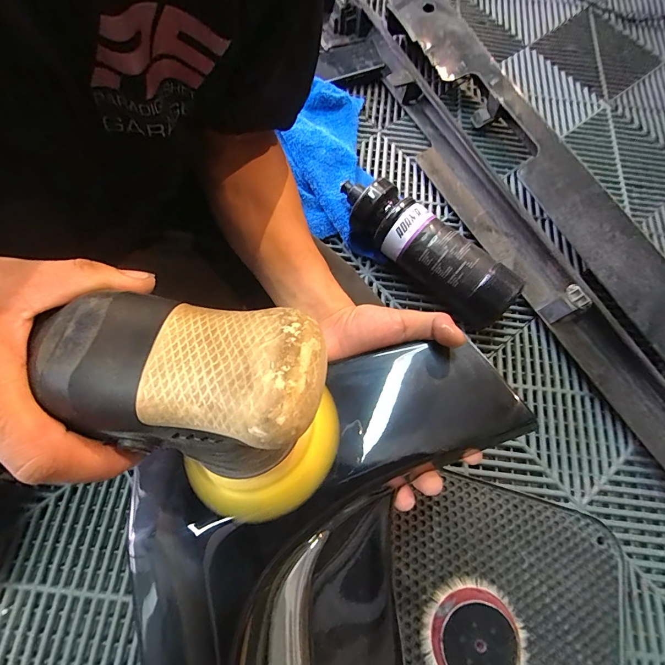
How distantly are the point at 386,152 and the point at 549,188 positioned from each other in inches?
10.22

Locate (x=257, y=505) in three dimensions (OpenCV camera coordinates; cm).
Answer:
(-5.0, 11.4, 23.5)

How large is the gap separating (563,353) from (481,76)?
18.01 inches

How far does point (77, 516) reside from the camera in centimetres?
40.1

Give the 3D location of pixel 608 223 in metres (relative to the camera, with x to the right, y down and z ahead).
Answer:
(0.386, -0.152, 0.499)

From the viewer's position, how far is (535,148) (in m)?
0.556

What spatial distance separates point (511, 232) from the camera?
54.6cm

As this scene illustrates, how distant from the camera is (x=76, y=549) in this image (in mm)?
391

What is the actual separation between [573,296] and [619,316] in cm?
7.9

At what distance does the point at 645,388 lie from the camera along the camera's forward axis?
18.08 inches

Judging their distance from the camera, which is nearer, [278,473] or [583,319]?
[278,473]

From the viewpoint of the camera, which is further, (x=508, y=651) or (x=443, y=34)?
(x=443, y=34)

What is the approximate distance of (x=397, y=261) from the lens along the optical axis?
486 mm

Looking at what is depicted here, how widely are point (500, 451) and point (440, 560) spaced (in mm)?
147

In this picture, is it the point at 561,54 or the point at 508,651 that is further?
the point at 561,54

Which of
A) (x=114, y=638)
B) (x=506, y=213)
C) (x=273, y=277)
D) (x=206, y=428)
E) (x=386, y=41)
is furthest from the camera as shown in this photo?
(x=386, y=41)

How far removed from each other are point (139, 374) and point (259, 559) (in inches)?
6.37

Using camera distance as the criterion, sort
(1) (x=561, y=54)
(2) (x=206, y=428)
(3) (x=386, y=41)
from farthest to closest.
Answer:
(1) (x=561, y=54) > (3) (x=386, y=41) > (2) (x=206, y=428)

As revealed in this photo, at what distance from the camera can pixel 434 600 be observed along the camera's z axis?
37.5 cm

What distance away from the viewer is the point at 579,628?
37.5 cm

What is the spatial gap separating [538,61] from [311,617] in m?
0.953

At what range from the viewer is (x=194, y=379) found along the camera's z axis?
5.78 inches

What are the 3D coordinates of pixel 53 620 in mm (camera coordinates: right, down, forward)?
(-288, 298, 368)
